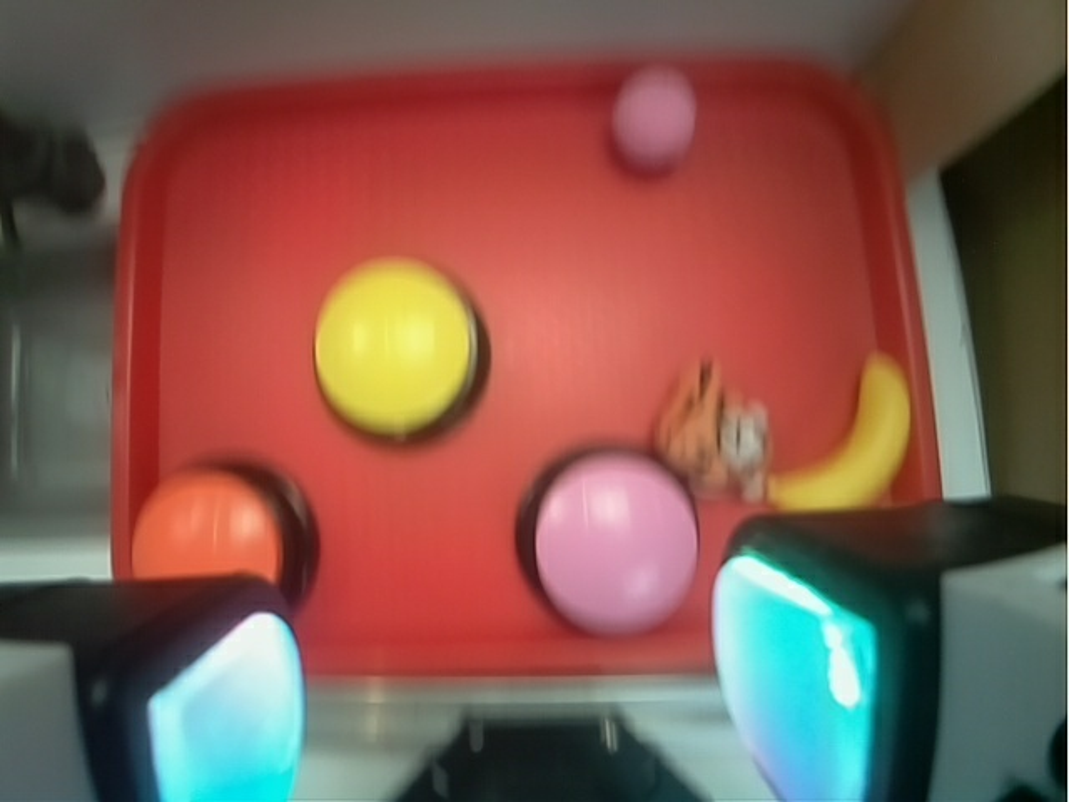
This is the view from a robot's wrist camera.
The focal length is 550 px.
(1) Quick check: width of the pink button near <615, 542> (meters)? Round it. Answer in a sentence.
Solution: From the image, the width of the pink button near <615, 542> is estimated at 0.07 m.
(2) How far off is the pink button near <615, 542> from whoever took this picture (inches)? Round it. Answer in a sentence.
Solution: Looking through the camera, the pink button near <615, 542> is about 9 in away.
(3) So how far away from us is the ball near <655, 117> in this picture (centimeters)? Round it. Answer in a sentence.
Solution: From the lens, the ball near <655, 117> is about 27 cm away.
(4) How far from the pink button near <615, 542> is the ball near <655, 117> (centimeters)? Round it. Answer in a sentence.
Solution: The estimated distance from the pink button near <615, 542> to the ball near <655, 117> is 21 cm.
